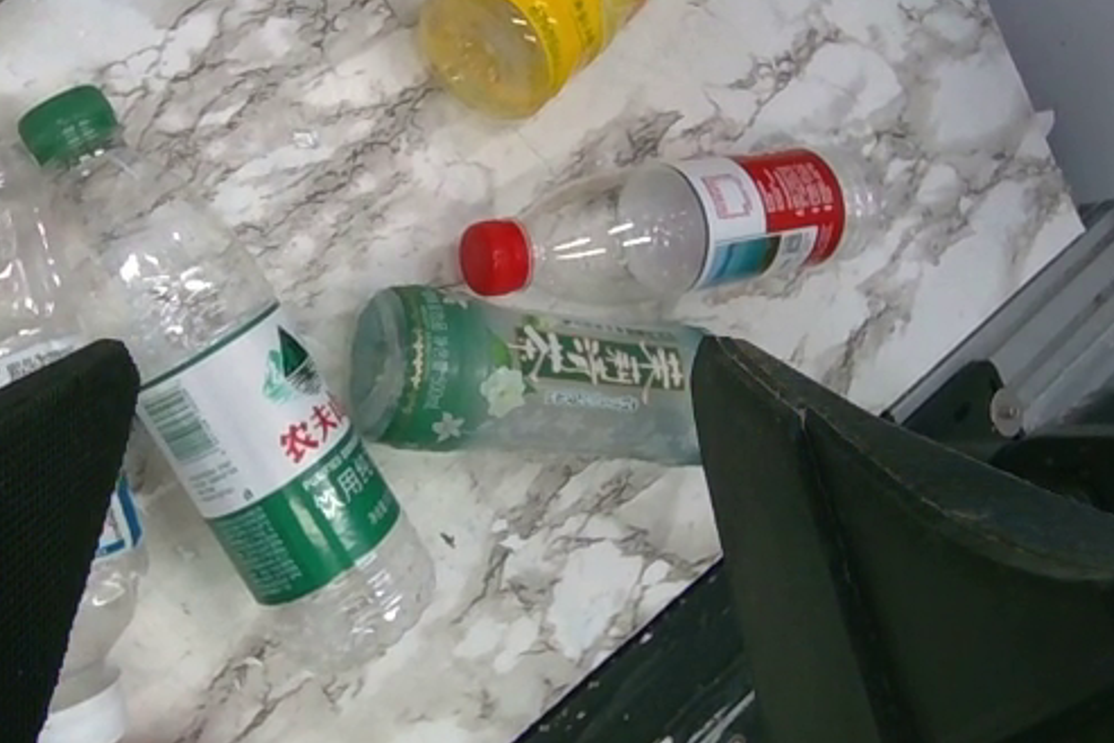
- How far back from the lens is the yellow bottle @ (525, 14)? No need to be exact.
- About 39 centimeters from the camera.
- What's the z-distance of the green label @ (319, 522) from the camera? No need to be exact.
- 34 centimeters, roughly.
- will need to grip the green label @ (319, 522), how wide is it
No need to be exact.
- Around 4 centimeters, I'd say.
